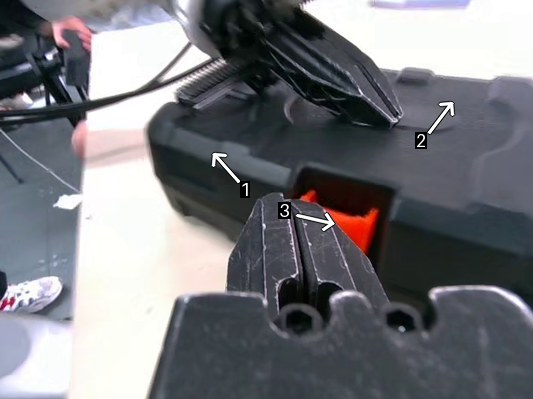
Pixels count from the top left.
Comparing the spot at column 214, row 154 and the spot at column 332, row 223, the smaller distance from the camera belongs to the spot at column 332, row 223.
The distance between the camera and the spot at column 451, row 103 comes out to 16 centimeters.
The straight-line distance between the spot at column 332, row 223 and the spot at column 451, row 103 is 12 centimeters.
